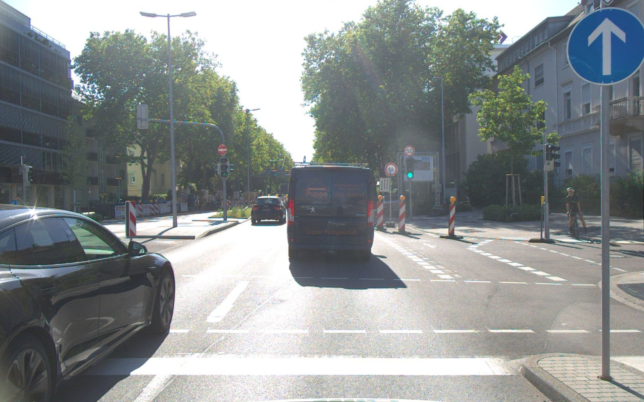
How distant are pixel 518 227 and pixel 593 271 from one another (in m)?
11.6

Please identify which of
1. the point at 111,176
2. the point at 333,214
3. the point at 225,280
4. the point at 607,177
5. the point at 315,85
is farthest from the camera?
the point at 111,176

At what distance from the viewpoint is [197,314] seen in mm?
7109

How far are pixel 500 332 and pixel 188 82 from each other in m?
57.0

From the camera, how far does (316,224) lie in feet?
39.8

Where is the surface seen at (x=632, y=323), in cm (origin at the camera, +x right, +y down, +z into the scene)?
(384, 151, 682)

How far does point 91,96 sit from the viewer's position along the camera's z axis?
54.3m

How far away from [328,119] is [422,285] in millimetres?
40834

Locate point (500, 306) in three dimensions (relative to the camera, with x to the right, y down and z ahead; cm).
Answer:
(252, 151, 790)

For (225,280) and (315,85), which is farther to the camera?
(315,85)

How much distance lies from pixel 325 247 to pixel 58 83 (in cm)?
5454

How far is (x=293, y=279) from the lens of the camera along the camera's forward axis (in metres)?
10.0

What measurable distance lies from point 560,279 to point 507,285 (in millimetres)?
1548

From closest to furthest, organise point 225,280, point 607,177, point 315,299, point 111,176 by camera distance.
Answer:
point 315,299 → point 225,280 → point 607,177 → point 111,176

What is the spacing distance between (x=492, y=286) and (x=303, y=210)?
4.43m

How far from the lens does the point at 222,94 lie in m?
74.3

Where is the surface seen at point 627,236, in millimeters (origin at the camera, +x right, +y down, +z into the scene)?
(10405, 1267, 18805)

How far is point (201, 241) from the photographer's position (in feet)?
60.0

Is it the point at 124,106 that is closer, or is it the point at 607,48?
the point at 607,48

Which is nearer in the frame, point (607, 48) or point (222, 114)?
point (607, 48)

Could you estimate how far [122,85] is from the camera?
5232cm

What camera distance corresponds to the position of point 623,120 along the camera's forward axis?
28.4 metres

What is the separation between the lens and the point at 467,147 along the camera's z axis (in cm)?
6169
